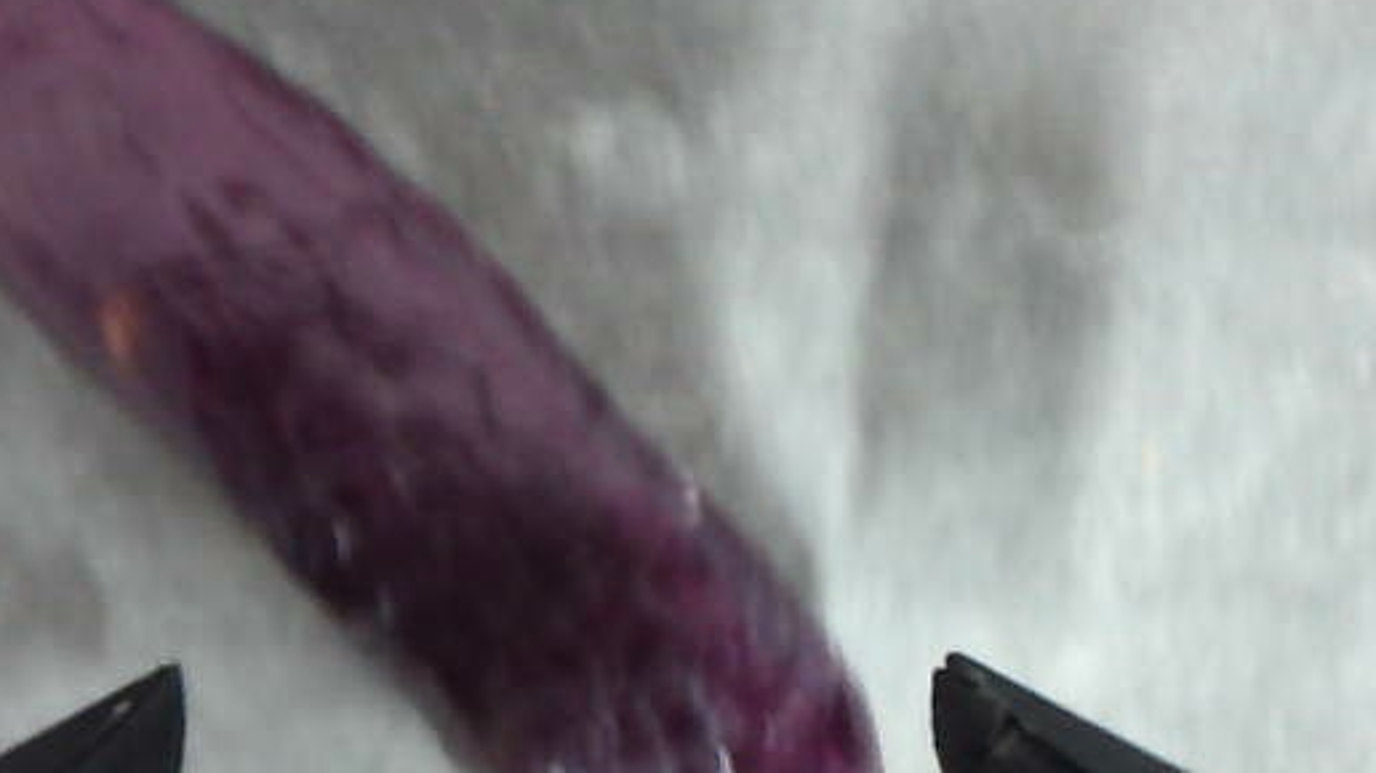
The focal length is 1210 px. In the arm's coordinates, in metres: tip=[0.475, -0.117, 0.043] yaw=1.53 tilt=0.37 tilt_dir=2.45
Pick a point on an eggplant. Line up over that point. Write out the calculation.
Eggplant: at (190, 225)
Going straight down, the gripper lands at: (563, 700)
Offset right in the image ≈ -0.037 m
Offset up in the image ≈ 0.051 m
Image right, in the arm's axes = (cos(yaw), sin(yaw)) = (cos(1.53), sin(1.53)) = (0.041, 0.999)
Image up, in the arm's axes = (-sin(yaw), cos(yaw)) = (-0.999, 0.041)
Move = offset right · image right + offset up · image up = -0.037 · (0.041, 0.999) + 0.051 · (-0.999, 0.041) = (-0.052, -0.035) m
Target = tip + move = (0.475, -0.117) + (-0.052, -0.035) = (0.423, -0.152) m
Distance to move = √((-0.052)² + (-0.035)²) = 0.063 m
Already lined up (within 0.02 m)? 0.063 ≥ 0.02, so no
